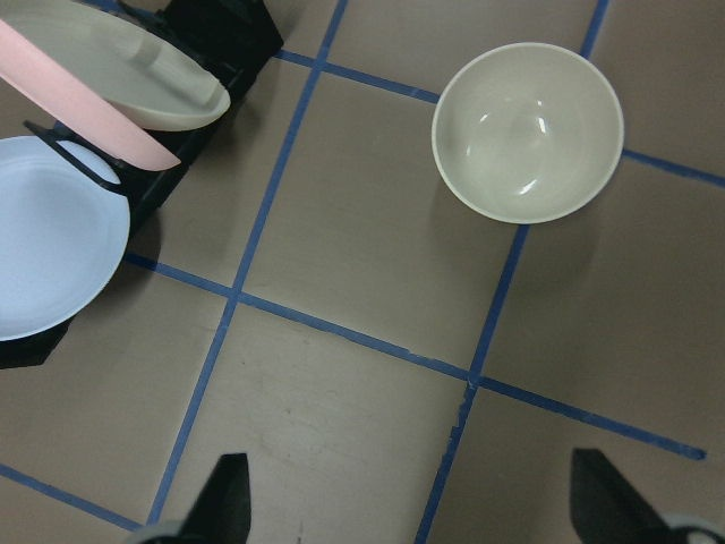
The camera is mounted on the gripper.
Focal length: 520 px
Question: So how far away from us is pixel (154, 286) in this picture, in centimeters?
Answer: The camera is 51.7 cm from pixel (154, 286).

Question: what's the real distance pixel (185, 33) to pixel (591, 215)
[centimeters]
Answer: Somewhere around 42.2 cm.

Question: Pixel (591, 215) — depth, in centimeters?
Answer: Depth: 48.4 cm.

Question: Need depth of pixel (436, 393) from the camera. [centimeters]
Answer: 48.2 cm from the camera.

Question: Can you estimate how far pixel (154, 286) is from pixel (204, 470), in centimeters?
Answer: Approximately 18.4 cm.

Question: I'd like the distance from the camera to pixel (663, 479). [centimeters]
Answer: Looks like 45.6 cm.

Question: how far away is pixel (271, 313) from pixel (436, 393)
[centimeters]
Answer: I'd say 17.3 cm.

